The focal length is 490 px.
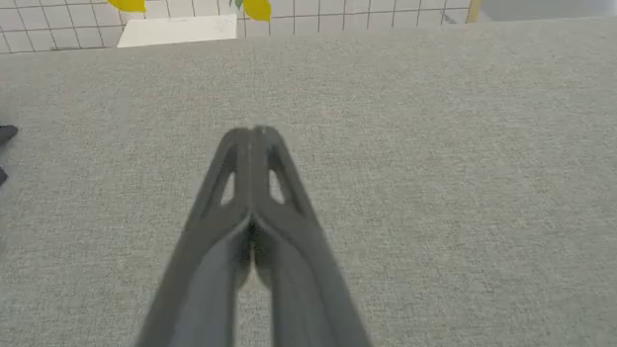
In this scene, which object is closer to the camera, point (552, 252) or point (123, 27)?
point (552, 252)

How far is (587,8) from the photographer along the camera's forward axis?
124.0 cm

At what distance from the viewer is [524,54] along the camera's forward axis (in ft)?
1.351

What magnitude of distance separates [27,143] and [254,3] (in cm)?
69.5

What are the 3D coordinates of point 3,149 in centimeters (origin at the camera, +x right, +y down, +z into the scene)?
(-21.1, -1.5, 31.1)

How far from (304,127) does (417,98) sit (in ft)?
0.288

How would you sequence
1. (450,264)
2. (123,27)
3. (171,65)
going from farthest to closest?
1. (123,27)
2. (171,65)
3. (450,264)

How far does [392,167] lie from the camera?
11.91 inches

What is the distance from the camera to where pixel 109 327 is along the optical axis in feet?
0.743

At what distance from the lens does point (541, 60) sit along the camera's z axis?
1.324 ft

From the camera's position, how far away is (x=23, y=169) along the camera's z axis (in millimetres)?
296

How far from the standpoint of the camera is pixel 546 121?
34.1 cm

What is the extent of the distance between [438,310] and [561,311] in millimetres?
54

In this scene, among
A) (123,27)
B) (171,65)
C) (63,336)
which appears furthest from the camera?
(123,27)

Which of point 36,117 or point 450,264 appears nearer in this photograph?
point 450,264

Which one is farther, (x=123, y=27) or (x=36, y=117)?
(x=123, y=27)

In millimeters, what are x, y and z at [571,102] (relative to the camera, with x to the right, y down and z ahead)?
(180, -51, 359)

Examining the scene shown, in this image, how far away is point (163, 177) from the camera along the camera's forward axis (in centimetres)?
29.3

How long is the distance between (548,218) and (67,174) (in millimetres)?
278

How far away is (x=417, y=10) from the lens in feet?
3.215

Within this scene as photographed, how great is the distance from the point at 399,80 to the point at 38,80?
30.0cm

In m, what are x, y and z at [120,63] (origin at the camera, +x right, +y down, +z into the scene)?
(-0.166, -0.096, 0.402)

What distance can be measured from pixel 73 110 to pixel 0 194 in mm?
89
